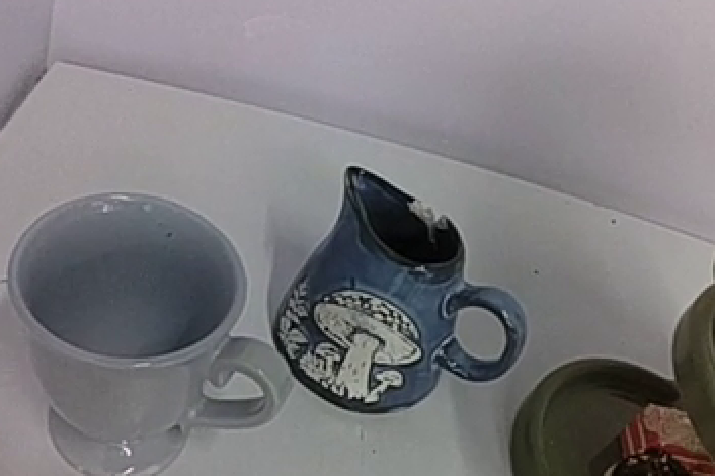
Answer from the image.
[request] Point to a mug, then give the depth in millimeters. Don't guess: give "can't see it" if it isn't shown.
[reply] [128, 327], 268 millimeters
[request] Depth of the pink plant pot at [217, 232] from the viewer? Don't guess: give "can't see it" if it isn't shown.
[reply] can't see it
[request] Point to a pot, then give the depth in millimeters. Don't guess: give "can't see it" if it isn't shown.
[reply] [381, 314], 317 millimeters
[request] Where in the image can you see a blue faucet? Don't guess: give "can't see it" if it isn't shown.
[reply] can't see it
